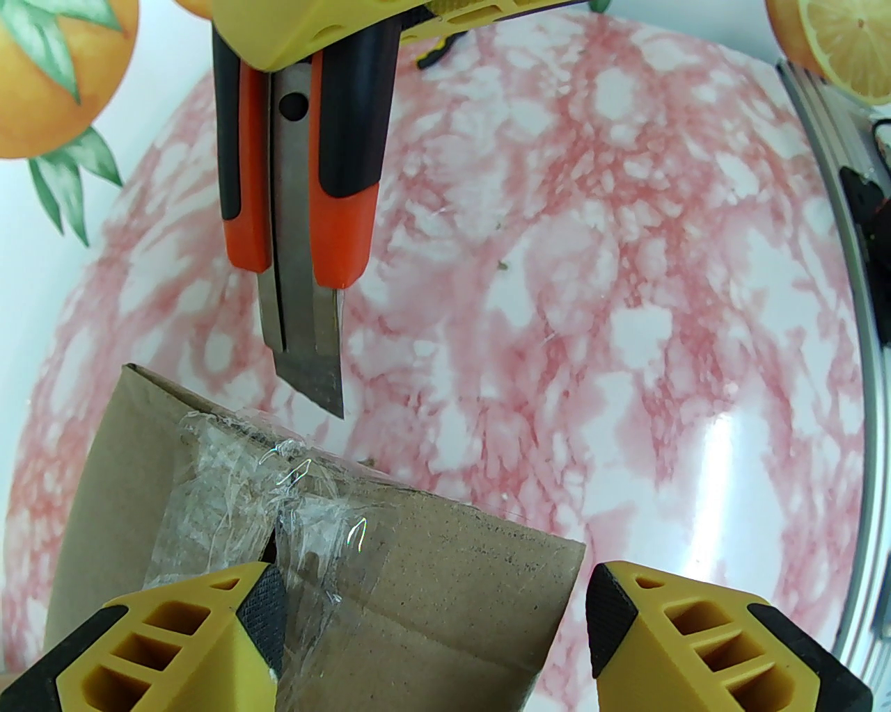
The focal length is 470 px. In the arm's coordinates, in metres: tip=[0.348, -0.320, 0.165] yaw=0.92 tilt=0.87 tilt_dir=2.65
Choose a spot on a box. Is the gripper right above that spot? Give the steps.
Box: at (440, 606)
Where the gripper would land: (410, 574)
Gap right in the image ≈ 0.008 m
Gap up in the image ≈ -0.005 m
Image right, in the arm's axes = (cos(yaw), sin(yaw)) = (cos(0.92), sin(0.92)) = (0.606, 0.796)
Image up, in the arm's axes = (-sin(yaw), cos(yaw)) = (-0.796, 0.606)
Move = gap right · image right + gap up · image up = 0.008 · (0.606, 0.796) + (-0.005) · (-0.796, 0.606) = (0.009, 0.003) m
Goal = tip + move = (0.348, -0.320) + (0.009, 0.003) = (0.357, -0.317) m
Length of the move = √(0.009² + 0.003²) = 0.009 m
Lined up (within 0.02 m)? 0.009 < 0.02, so yes
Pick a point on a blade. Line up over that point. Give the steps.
Blade: at (308, 359)
Where the gripper would land: (410, 574)
Gap right in the image ≈ -0.021 m
Gap up in the image ≈ 0.047 m
Image right, in the arm's axes = (cos(yaw), sin(yaw)) = (cos(0.92), sin(0.92)) = (0.606, 0.796)
Image up, in the arm's axes = (-sin(yaw), cos(yaw)) = (-0.796, 0.606)
Move = gap right · image right + gap up · image up = -0.021 · (0.606, 0.796) + 0.047 · (-0.796, 0.606) = (-0.050, 0.012) m
Goal = tip + move = (0.348, -0.320) + (-0.050, 0.012) = (0.298, -0.308) m
Length of the move = √((-0.050)² + 0.012²) = 0.051 m
Already lined up (within 0.02 m)? 0.051 ≥ 0.02, so no
